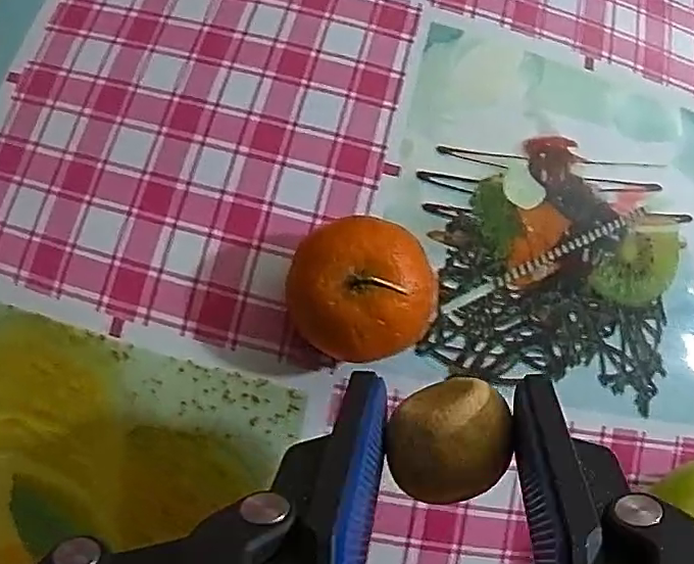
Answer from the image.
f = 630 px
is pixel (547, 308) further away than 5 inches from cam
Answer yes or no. yes
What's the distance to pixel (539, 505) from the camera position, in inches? roughly 4 inches
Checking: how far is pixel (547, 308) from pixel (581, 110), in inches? roughly 3 inches
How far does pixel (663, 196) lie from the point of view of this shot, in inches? roughly 7 inches
